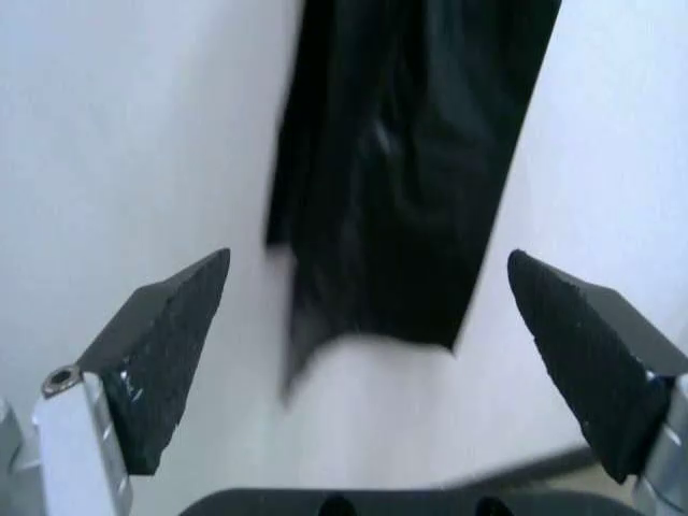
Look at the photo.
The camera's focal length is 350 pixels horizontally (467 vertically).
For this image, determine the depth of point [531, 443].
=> 26.0 inches.
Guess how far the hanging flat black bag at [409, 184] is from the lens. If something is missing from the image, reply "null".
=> 16.0 inches.
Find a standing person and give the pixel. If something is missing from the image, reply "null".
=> null
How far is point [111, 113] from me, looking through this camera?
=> 12.6 inches.
